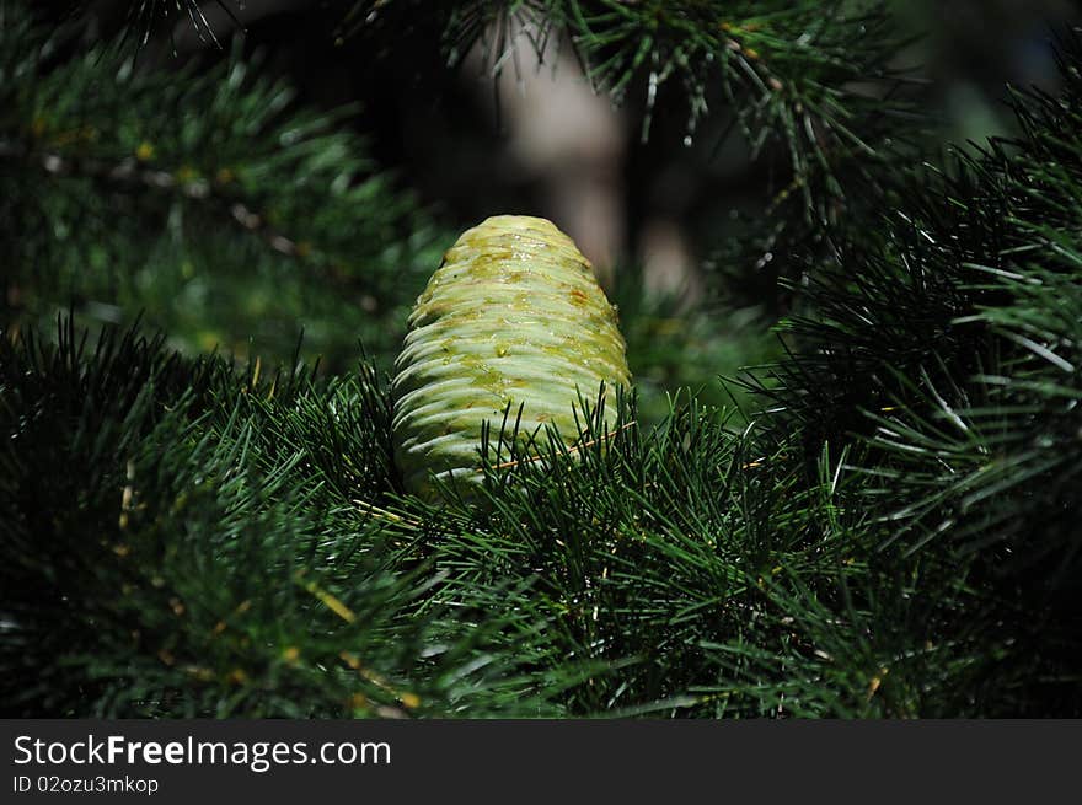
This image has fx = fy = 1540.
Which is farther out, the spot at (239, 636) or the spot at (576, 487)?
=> the spot at (576, 487)
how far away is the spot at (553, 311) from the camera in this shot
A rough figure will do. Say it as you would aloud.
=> forty-one centimetres
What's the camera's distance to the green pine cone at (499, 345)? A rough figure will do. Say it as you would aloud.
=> forty centimetres
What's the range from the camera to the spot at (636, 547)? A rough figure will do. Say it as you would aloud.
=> thirty-seven centimetres
